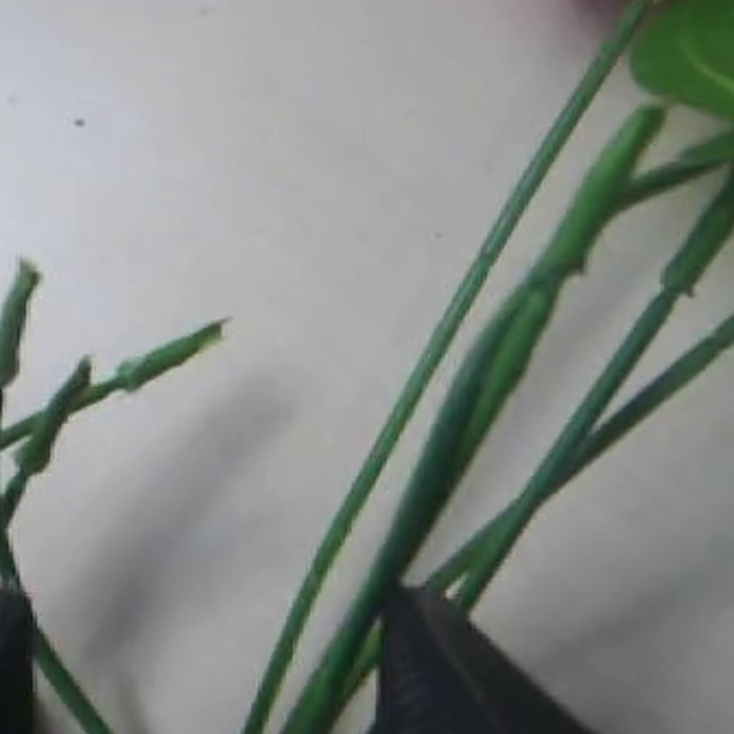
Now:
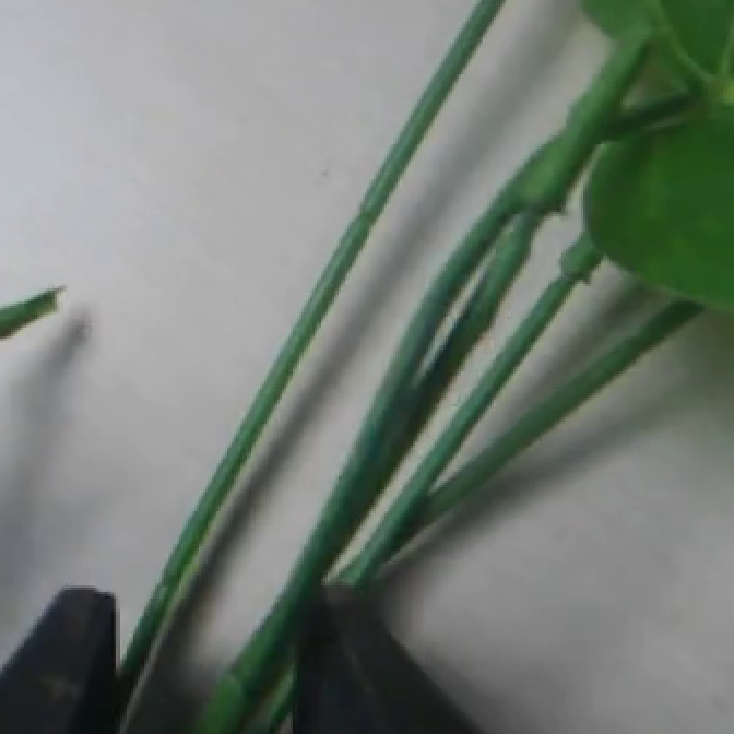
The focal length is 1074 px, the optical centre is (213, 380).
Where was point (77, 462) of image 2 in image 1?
[241, 470]
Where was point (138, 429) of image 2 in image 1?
[289, 444]
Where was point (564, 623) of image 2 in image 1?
[642, 599]
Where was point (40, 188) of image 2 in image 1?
[205, 251]
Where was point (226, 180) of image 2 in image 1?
[356, 242]
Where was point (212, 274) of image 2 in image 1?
[347, 318]
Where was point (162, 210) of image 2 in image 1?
[305, 267]
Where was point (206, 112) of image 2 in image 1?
[339, 187]
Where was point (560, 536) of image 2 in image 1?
[638, 528]
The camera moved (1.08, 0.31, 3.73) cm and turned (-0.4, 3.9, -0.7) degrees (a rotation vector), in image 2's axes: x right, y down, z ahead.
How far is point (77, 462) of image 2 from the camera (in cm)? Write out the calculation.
Match in image 1: (241, 470)
Lens distortion: small
Without the rotation = (241, 470) rotated by (0.4, -3.9, 0.7) degrees = (167, 462)
Disparity in x = 167 - 77 = 90 px
Pixels from centre = 167 - 213 = -46 px
Depth = (focal length · move right - pixels from centre · move ahead) / disparity = (1074 · 1.08 - (-46) · 3.73) / 90 = (1159.92 - (-171.58)) / 90 = 1331.5 / 90 = 14.8 cm
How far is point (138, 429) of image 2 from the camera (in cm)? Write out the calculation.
Match in image 1: (289, 444)
Lens distortion: small
Without the rotation = (289, 444) rotated by (0.4, -3.9, 0.7) degrees = (215, 437)
Disparity in x = 215 - 138 = 77 px
Pixels from centre = 215 - 213 = 2 px
Depth = (focal length · move right - pixels from centre · move ahead) / disparity = (1074 · 1.08 - 2 · 3.73) / 77 = (1159.92 - 7.46) / 77 = 1152.46 / 77 = 15.0 cm
